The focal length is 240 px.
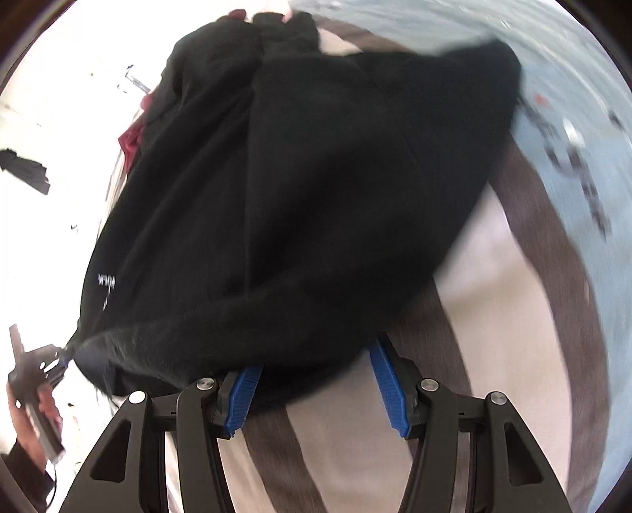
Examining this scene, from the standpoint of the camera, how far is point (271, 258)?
129mm

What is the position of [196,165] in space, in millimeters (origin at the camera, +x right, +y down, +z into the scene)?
(-96, -86, 165)

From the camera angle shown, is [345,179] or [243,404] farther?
[345,179]

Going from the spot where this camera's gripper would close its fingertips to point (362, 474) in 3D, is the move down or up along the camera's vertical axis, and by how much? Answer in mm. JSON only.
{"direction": "down", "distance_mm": 89}

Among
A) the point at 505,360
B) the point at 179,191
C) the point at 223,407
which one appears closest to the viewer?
the point at 223,407

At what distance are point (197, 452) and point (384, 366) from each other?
0.249 ft

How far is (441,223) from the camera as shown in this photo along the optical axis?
0.12 m

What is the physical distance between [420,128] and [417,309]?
0.11m

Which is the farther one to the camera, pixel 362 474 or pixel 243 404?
pixel 362 474

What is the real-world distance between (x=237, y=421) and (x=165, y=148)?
0.23 metres

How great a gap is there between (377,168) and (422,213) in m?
0.04

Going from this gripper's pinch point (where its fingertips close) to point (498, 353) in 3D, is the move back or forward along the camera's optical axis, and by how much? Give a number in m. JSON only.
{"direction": "back", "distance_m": 0.028}

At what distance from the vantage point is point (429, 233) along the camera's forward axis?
0.12 metres

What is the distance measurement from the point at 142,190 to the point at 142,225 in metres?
0.04

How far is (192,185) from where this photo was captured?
164 mm

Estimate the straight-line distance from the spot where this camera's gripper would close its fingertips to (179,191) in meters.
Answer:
0.15

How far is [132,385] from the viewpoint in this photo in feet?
0.54

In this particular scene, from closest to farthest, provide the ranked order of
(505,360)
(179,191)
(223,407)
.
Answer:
(223,407) < (505,360) < (179,191)

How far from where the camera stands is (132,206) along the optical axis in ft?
0.59

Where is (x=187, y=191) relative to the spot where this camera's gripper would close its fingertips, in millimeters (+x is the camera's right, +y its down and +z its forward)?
(-102, -100, 35)

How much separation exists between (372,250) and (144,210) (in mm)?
203

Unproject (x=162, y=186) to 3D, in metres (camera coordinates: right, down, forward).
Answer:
(-0.137, -0.077, 0.177)

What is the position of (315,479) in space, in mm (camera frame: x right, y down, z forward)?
(0, 140, 121)

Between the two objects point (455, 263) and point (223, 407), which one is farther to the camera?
point (455, 263)

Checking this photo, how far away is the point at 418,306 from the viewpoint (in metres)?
0.12

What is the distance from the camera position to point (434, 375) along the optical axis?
0.11m

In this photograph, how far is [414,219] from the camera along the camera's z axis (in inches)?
4.57
